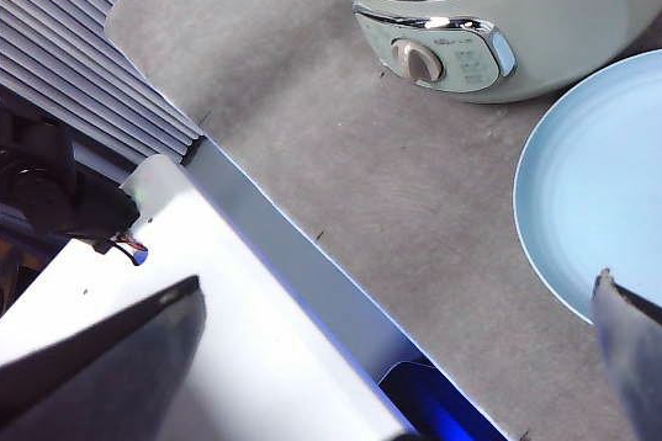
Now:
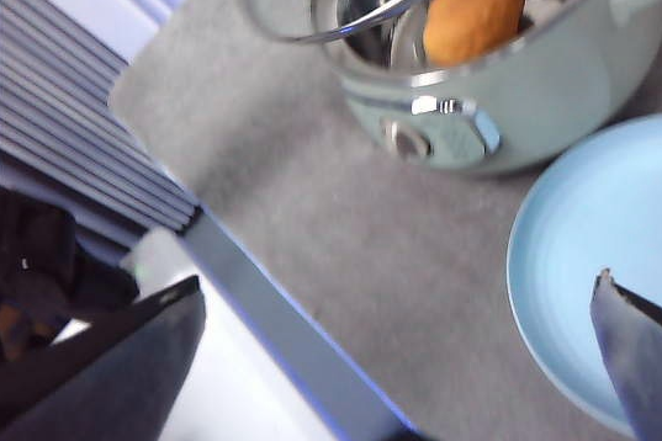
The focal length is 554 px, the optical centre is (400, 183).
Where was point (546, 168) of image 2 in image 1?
[558, 98]
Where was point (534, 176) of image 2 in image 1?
[545, 107]
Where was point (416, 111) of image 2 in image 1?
[429, 28]
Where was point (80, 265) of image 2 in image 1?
[81, 181]
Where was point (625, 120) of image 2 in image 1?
[641, 52]
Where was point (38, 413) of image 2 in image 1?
on the gripper
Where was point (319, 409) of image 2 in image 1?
[320, 326]
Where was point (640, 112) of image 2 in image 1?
[656, 46]
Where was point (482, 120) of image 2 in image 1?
[498, 40]
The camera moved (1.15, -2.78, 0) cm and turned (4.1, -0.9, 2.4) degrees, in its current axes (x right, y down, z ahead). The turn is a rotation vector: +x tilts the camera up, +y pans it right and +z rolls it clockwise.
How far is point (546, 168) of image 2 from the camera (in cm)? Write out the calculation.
In image 1: (558, 98)
Lens distortion: small
Corrected for the turn = (558, 98) rotated by (-4.1, 0.9, -2.4) degrees = (563, 131)
Shift in y = 131 − 168 = -37 px
Pixels from centre = 131 − 183 = -52 px
Depth = (focal length × move down − pixels from centre × move ahead) ÷ shift = (554 × (-2.78) − (-52) × 0) ÷ (-37) = (-1540.12 − 0) ÷ (-37) = -1540.12 ÷ (-37) = 41.6 cm
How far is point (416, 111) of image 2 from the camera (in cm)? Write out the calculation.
In image 1: (429, 28)
Lens distortion: small
Corrected for the turn = (429, 28) rotated by (-4.1, 0.9, -2.4) degrees = (432, 69)
Shift in y = 69 − 111 = -42 px
Pixels from centre = 69 − 183 = -114 px
Depth = (focal length × move down − pixels from centre × move ahead) ÷ shift = (554 × (-2.78) − (-114) × 0) ÷ (-42) = (-1540.12 − 0) ÷ (-42) = -1540.12 ÷ (-42) = 36.7 cm
